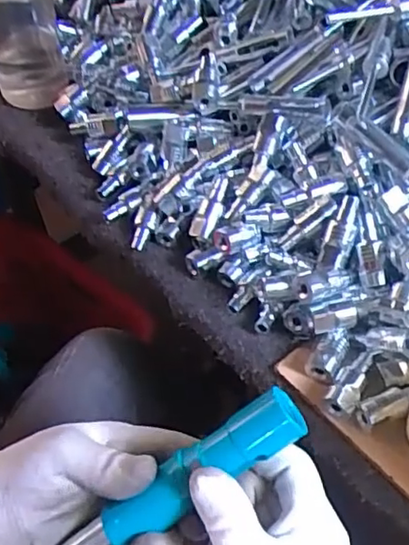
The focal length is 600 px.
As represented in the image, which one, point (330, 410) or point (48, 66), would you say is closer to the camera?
point (330, 410)

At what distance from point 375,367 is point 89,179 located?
0.326 metres

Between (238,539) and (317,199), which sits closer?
(238,539)

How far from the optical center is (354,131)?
0.457 metres

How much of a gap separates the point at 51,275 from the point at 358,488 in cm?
83.2

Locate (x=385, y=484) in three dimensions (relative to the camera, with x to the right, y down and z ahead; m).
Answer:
(0.119, 0.139, 0.385)

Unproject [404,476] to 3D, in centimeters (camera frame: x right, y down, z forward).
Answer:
(12.9, 13.2, 38.0)

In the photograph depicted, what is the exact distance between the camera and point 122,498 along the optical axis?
1.040 feet

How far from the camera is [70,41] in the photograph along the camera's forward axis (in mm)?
717

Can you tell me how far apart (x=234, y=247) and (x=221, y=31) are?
215mm

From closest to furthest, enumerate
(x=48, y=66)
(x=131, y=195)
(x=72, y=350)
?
(x=131, y=195), (x=72, y=350), (x=48, y=66)

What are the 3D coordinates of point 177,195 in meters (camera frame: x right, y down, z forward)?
(-0.023, -0.064, 0.511)

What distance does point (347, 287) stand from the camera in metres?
0.441

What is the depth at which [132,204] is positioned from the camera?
54.2 cm

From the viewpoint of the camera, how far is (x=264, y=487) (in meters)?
0.328

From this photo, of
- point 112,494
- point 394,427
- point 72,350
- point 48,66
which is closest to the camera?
point 112,494

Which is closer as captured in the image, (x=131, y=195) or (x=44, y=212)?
(x=131, y=195)

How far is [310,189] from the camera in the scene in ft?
1.529

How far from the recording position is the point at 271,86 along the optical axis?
52.1cm

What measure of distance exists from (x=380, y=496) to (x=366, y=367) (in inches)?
3.46

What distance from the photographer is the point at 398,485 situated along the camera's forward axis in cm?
37.8

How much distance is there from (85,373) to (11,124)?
0.282 m

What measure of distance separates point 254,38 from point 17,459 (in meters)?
0.409
